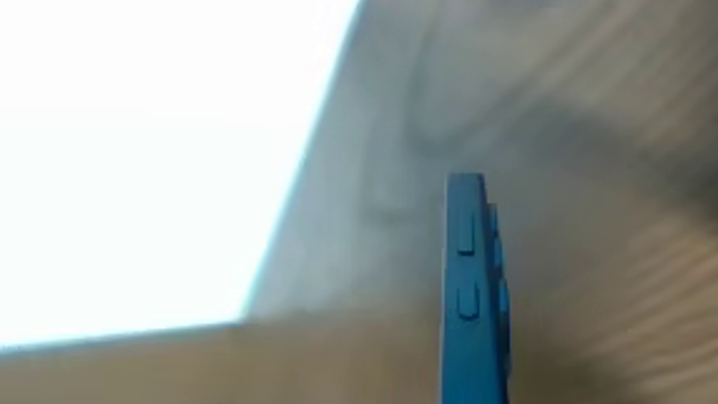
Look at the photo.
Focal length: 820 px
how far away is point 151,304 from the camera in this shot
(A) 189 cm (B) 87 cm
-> B
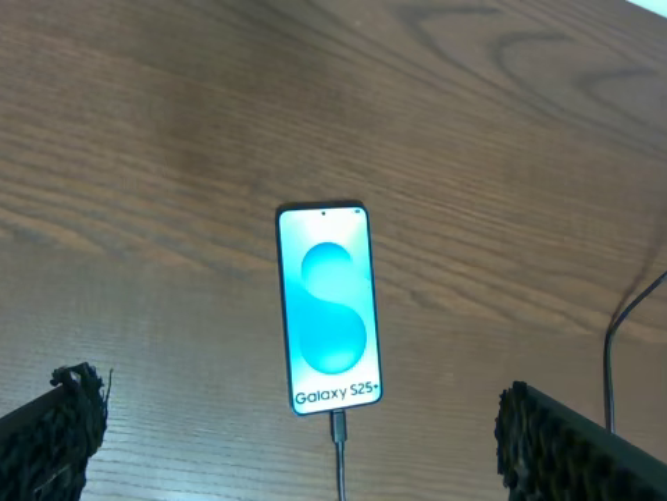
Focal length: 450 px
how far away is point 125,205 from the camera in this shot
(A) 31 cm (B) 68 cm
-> A
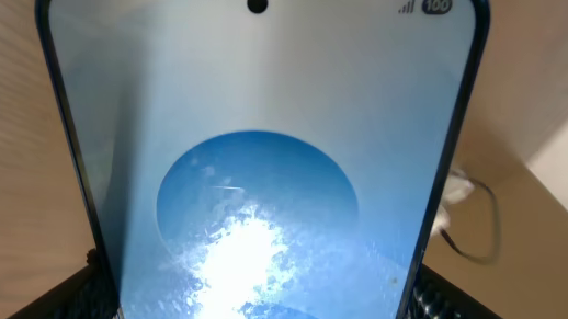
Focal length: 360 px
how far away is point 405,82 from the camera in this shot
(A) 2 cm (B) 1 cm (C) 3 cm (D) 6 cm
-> D
